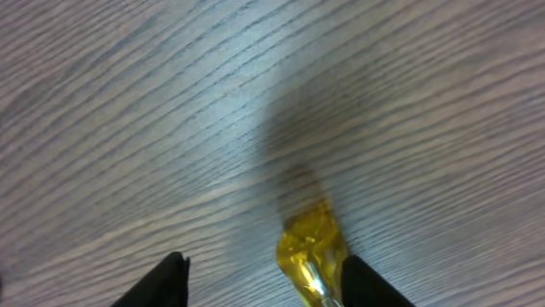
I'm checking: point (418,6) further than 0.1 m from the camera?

yes

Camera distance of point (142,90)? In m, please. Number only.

0.215

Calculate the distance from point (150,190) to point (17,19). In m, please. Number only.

0.143

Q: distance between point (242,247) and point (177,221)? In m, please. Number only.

0.054

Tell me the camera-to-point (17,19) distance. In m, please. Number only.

0.207

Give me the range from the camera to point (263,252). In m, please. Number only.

0.242

